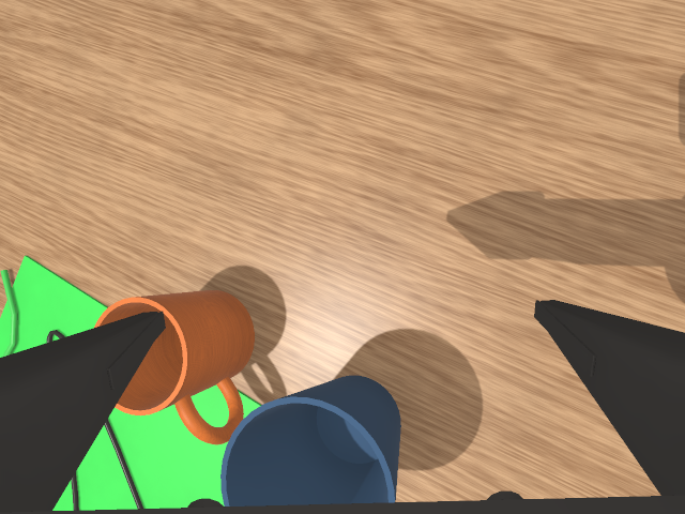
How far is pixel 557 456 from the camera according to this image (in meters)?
0.28

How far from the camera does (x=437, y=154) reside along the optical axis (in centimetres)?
30.7

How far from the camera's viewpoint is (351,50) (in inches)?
12.81

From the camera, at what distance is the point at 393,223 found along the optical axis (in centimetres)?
31.5

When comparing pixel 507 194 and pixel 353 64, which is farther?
pixel 353 64

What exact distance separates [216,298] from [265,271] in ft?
0.13

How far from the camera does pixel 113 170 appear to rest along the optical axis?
0.38 meters

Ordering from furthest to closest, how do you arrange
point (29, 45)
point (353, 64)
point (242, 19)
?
point (29, 45) → point (242, 19) → point (353, 64)

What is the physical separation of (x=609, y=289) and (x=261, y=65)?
0.28m

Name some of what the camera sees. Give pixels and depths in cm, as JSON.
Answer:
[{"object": "cup", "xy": [316, 448], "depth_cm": 30.9}, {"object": "mug", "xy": [207, 357], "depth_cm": 27.9}]

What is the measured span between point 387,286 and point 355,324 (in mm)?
35

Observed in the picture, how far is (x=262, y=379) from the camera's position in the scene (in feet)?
1.11

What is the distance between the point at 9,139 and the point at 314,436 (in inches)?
14.74

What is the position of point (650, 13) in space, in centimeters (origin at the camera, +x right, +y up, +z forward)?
(18.4, 14.5, 27.4)

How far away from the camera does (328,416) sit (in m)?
0.32

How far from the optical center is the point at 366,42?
1.058 ft

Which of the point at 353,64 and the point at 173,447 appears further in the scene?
the point at 173,447

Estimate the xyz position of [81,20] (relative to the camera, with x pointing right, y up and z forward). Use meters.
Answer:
(-0.223, 0.202, 0.392)
